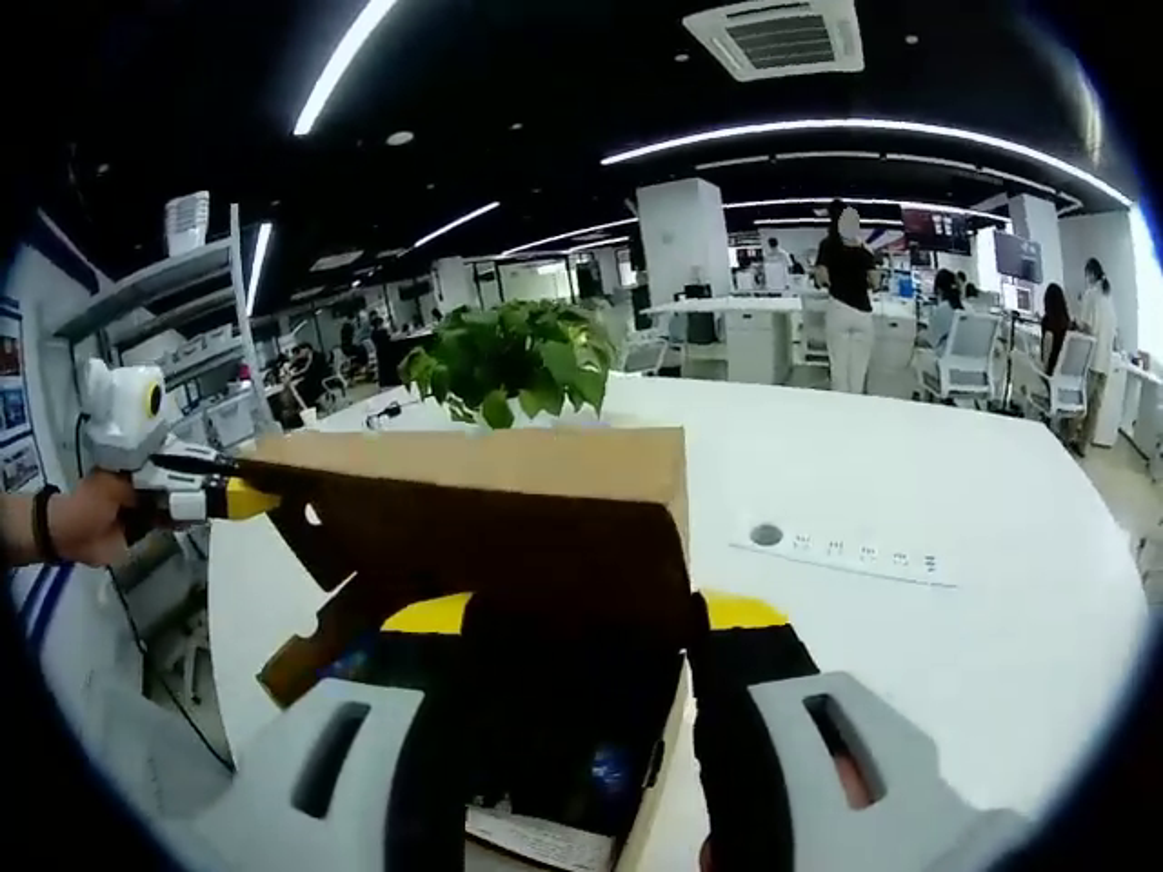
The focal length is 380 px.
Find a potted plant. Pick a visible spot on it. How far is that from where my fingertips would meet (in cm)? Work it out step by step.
Where the fingertips would meet: pixel (615, 585), depth ≈ 12.8 cm
Potted plant: pixel (535, 355), depth ≈ 58.6 cm
Forward = object depth - fingertip depth = 58.6 - 12.8 = 45.8 cm
Right of the fingertips ≈ -8.6 cm
Down from the fingertips ≈ -17.1 cm
Straight-line distance = √(forward² + right² + down²) = √(45.8² + (-8.6)² + (-17.1)²) = 49.6 cm
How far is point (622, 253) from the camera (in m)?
5.563
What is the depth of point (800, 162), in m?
3.472
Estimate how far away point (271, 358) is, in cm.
436.8
